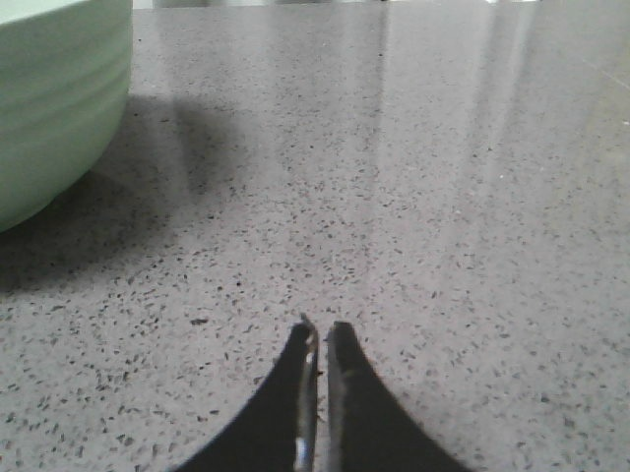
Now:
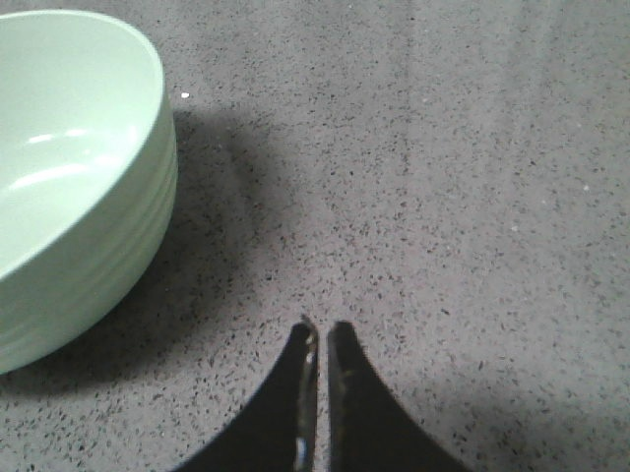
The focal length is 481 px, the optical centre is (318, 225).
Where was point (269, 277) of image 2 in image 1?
[211, 216]
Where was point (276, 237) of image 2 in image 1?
[225, 187]
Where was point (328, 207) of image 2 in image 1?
[284, 169]
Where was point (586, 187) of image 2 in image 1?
[542, 168]
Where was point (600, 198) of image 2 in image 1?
[556, 176]
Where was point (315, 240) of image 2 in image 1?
[267, 191]
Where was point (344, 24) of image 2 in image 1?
[317, 54]
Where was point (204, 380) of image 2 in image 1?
[118, 295]
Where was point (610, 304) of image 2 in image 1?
[570, 253]
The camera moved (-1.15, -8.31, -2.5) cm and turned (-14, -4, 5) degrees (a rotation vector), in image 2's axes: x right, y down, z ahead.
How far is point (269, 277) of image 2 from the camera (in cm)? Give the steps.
In image 1: (211, 216)
Lens distortion: small
Without the rotation = (211, 216) rotated by (14, 4, -5) degrees = (237, 105)
Shift in y = 105 - 277 = -172 px
Pixels from centre = 105 - 225 = -120 px
Depth = (focal length * move down - pixels from centre * move ahead) / shift = (481 * (-8.31) - (-120) * (-2.5)) / (-172) = (-3997.11 - 300) / (-172) = -4297.11 / (-172) = 25.0 cm
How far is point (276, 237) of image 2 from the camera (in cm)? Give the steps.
In image 1: (225, 187)
Lens distortion: small
Without the rotation = (225, 187) rotated by (14, 4, -5) degrees = (248, 73)
Shift in y = 73 - 237 = -164 px
Pixels from centre = 73 - 225 = -152 px
Depth = (focal length * move down - pixels from centre * move ahead) / shift = (481 * (-8.31) - (-152) * (-2.5)) / (-164) = (-3997.11 - 380) / (-164) = -4377.11 / (-164) = 26.7 cm
